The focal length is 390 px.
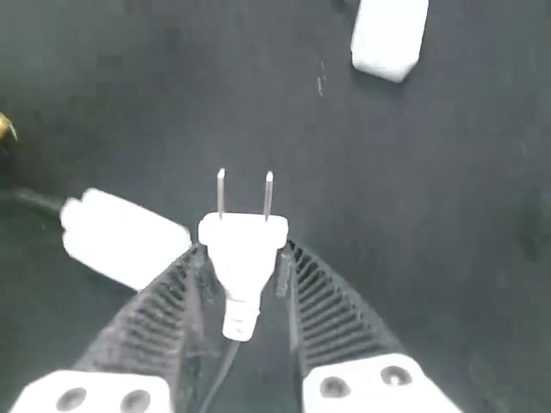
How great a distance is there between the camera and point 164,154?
196mm

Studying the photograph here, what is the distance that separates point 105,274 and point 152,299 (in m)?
0.089

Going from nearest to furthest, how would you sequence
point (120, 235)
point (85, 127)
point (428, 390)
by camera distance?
point (428, 390), point (120, 235), point (85, 127)

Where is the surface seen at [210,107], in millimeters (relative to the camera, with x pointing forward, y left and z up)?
(201, 31, 48)

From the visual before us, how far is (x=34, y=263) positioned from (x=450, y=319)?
208 mm

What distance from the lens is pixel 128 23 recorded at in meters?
0.201

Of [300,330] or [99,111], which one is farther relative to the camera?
[99,111]

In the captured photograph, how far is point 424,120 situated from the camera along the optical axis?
21.3cm

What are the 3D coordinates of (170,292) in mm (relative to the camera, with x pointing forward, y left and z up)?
(99, 25, -23)

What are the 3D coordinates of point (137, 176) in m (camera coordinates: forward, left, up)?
(0.194, 0.066, 0.012)

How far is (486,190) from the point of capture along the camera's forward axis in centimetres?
21.3

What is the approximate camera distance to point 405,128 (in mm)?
212

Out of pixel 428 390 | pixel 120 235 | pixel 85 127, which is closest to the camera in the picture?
pixel 428 390

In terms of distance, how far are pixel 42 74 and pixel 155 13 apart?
6.4 cm

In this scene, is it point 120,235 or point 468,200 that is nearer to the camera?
point 120,235

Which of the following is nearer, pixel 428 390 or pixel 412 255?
pixel 428 390

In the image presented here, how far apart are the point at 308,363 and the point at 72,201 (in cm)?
14.7

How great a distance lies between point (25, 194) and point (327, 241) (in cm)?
14.9

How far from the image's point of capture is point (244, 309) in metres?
0.115

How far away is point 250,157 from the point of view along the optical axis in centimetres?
20.1

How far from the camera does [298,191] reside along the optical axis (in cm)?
20.2

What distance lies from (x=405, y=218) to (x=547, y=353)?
10.4cm

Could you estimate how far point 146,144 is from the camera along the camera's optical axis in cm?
19.6
